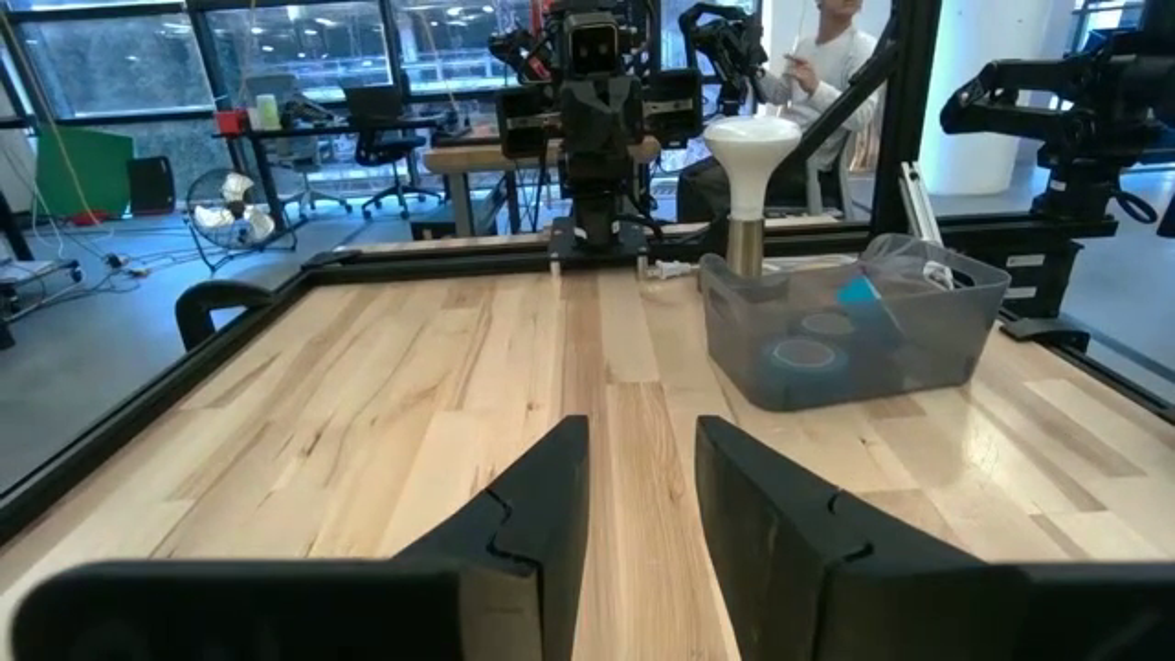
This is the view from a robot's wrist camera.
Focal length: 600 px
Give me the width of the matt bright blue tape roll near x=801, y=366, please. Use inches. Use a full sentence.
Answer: Side to side, the width of the matt bright blue tape roll near x=801, y=366 is about 2.6 in.
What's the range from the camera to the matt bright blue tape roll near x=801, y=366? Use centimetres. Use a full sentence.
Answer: From the viewpoint of this photo, the matt bright blue tape roll near x=801, y=366 is 41.2 cm away.
